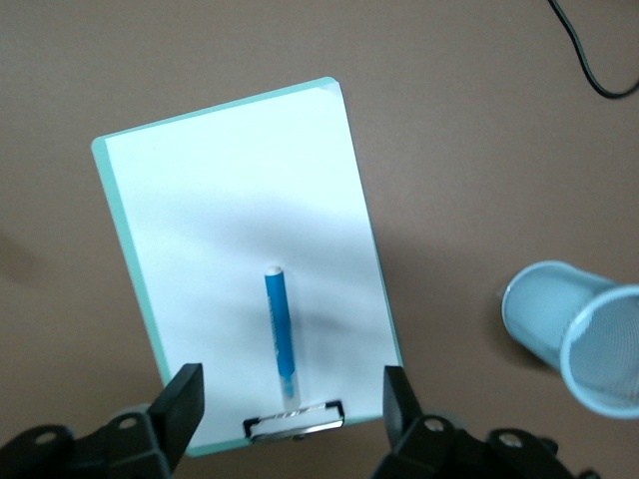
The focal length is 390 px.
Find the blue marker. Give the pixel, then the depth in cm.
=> (280, 338), 34.2 centimeters
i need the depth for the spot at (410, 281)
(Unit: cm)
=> approximately 34.6 centimeters
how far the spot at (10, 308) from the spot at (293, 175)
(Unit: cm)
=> approximately 29.4 centimeters
